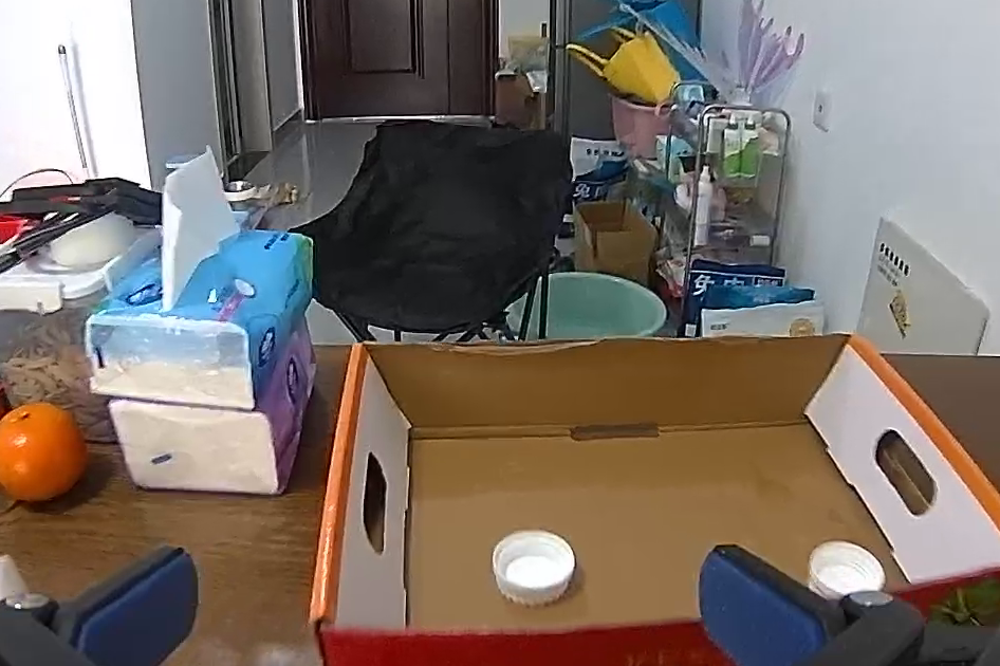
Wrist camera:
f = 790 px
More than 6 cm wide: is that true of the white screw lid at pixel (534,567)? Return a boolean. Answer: false
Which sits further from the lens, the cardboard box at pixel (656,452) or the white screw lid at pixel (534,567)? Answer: the cardboard box
